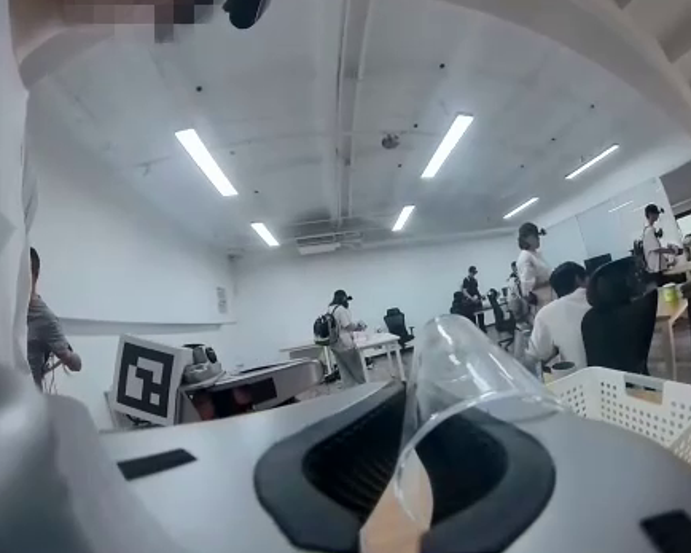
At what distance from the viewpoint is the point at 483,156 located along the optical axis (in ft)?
11.689

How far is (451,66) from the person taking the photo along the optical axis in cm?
195.4

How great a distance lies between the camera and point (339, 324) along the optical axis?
3.310m

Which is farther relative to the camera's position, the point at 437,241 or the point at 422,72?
the point at 437,241

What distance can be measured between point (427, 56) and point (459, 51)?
0.358 m

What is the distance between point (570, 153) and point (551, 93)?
2.075m

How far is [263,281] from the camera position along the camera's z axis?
5.423m

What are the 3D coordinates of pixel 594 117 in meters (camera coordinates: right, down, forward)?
(3.942, -2.726, 2.126)

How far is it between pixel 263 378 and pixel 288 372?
28 millimetres

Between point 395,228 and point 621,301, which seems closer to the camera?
point 621,301

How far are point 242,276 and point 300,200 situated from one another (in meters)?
2.318

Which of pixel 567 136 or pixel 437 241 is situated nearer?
pixel 567 136

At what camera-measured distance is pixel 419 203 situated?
5085 millimetres

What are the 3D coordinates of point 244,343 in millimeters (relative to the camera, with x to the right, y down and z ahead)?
(-2228, 1436, 5249)

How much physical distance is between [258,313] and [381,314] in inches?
104.53

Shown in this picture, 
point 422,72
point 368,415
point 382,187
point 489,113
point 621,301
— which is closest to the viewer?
point 368,415

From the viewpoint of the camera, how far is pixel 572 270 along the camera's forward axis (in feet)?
2.855

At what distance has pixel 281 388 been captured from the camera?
0.813ft

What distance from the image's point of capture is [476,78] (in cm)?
207.1

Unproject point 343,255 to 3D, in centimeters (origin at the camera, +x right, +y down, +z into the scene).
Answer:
(-6.0, -45.8, 541.5)

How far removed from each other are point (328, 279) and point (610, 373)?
17.023 feet

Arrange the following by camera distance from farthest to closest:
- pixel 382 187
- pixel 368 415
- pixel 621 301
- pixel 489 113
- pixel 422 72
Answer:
1. pixel 382 187
2. pixel 489 113
3. pixel 422 72
4. pixel 621 301
5. pixel 368 415

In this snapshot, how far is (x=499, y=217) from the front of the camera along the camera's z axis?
4.859 metres
